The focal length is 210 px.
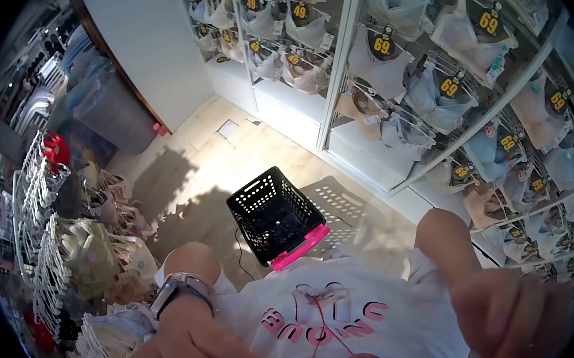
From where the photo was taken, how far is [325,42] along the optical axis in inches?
31.23

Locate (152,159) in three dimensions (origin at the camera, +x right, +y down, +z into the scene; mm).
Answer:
(-1276, -183, 1664)

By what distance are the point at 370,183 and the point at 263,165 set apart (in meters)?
0.852

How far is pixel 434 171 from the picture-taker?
3.003ft

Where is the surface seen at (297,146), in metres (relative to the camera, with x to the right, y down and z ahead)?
(0.084, -0.269, 1.697)

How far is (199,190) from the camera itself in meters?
1.581

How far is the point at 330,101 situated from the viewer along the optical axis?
3.535 ft

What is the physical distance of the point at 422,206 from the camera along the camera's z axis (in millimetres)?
1149

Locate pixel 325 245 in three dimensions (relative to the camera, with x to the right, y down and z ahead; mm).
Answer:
(269, 467, 1394)

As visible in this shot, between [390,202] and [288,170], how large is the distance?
834mm

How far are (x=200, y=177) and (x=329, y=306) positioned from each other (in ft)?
5.141

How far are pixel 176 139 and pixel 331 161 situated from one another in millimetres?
1429

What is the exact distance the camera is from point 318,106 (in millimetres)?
1182

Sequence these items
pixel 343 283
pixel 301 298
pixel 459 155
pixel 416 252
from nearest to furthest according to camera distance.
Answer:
1. pixel 416 252
2. pixel 301 298
3. pixel 343 283
4. pixel 459 155

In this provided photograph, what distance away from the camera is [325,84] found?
112.4cm

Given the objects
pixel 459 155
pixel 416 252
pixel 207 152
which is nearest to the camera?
pixel 416 252

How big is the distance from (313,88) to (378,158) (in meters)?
0.594

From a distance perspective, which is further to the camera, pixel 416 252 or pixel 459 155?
pixel 459 155

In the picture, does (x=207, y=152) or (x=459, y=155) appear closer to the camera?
(x=459, y=155)

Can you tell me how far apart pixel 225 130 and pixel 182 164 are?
19.44 inches

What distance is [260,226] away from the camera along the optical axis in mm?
1451

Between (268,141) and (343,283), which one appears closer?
(343,283)

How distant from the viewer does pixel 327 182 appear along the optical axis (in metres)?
1.620
